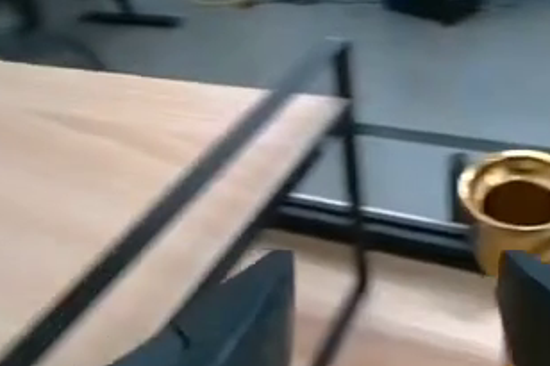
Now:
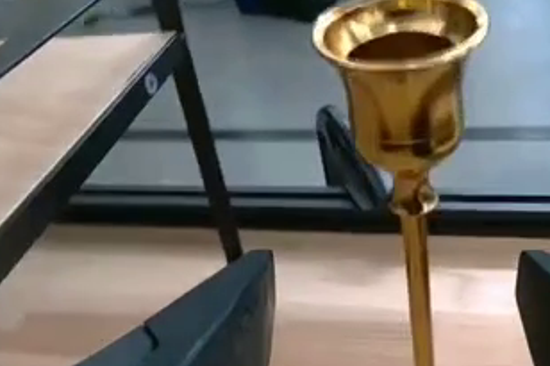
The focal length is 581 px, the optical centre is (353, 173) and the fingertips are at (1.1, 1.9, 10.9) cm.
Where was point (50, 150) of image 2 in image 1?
[253, 197]
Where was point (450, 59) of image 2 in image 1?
out of view
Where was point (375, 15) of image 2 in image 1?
[504, 170]
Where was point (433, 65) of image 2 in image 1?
[541, 229]
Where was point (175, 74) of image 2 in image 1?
[343, 130]
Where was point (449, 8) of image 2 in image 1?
out of view
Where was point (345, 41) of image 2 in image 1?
[481, 192]
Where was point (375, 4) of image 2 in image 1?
[505, 161]
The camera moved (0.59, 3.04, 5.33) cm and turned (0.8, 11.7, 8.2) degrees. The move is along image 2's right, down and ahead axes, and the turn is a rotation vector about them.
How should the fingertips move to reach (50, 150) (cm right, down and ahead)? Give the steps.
In image 1: (253, 197)
Lens distortion: small
Corrected for the turn = (253, 197) rotated by (-0.8, -11.7, -8.2) degrees = (130, 230)
Disparity in x = 130 - 50 = 80 px
Pixels from centre = 130 - 353 = -223 px
Depth = (focal length * move right - pixels from centre * move ahead) / disparity = (581 * 0.59 - (-223) * 5.33) / 80 = (342.79 - (-1188.59)) / 80 = 1531.38 / 80 = 19.1 cm
Right of the camera = (x - centre x) * depth / focal length = (50 - 353) * 19.1 / 581 = -10.0 cm
Down from the camera = (y - centre y) * depth / focal length = (150 - 173) * 19.1 / 581 = -0.8 cm
From the fingertips = (right, down, depth) - fingertips = (-10.0, -0.8, 19.1) - (1.1, 1.9, 10.9) = (-11.1, -2.7, 8.2) cm
Between the fingers? no
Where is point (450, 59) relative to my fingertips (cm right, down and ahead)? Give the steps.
In image 1: out of view, so can't triangulate
Depth: about 9.8 cm
Right of the camera = (x - centre x) * depth / focal length = (450 - 353) * 9.8 / 581 = 1.6 cm
Down from the camera = (y - centre y) * depth / focal length = (59 - 173) * 9.8 / 581 = -1.9 cm
From the fingertips = (right, down, depth) - fingertips = (1.6, -1.9, 9.8) - (1.1, 1.9, 10.9) = (0.5, -3.8, -1.1) cm
Between the fingers? no
